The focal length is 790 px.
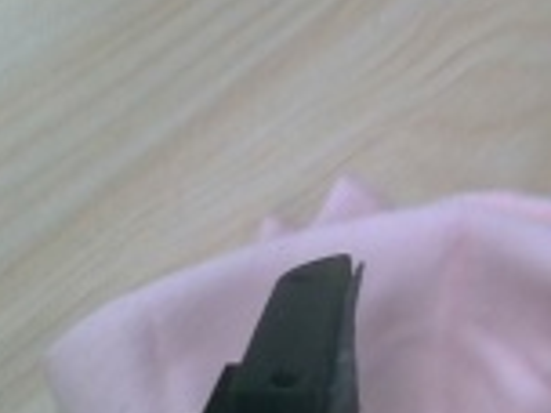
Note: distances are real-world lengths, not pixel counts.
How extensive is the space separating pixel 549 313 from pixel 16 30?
131mm

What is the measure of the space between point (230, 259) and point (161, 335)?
0.02 meters

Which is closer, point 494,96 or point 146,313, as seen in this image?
point 146,313

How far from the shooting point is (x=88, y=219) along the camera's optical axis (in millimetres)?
166

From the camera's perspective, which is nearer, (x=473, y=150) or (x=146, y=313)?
(x=146, y=313)

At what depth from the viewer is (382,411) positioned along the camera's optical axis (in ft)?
0.45

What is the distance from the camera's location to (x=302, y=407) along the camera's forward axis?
0.07 meters

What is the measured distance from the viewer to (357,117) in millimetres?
179

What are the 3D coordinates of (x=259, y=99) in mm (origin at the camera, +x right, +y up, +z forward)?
(-3, 24, 181)

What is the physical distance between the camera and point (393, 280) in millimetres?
132

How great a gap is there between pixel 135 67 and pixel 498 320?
10.0 cm

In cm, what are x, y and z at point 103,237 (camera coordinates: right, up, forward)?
(-3.3, -0.7, 16.4)

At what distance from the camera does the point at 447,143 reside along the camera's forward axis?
0.580 feet

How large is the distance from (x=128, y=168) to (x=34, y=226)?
22mm

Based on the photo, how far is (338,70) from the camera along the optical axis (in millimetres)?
185

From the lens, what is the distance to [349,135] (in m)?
0.18

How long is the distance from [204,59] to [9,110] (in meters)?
0.04

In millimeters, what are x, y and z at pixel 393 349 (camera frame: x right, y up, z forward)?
(21, -25, 134)

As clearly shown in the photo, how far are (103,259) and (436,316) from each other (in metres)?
0.07

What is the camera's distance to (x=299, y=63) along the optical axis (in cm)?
18.6
